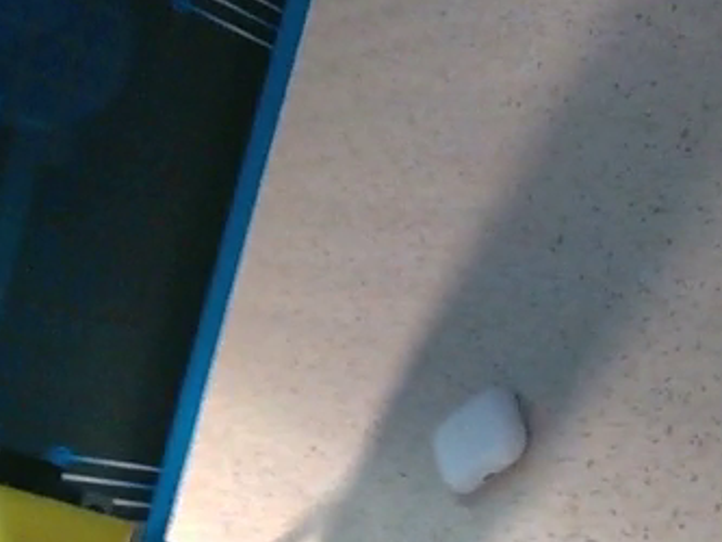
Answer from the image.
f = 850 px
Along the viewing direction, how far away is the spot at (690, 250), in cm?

about 38.4 centimetres

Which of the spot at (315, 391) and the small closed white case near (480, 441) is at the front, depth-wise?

the small closed white case near (480, 441)

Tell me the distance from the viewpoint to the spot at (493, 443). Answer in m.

about 0.430 metres

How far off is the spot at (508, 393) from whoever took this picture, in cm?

about 44.3 centimetres

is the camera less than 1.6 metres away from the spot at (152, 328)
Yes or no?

yes

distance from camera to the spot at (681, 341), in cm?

about 37.3 centimetres

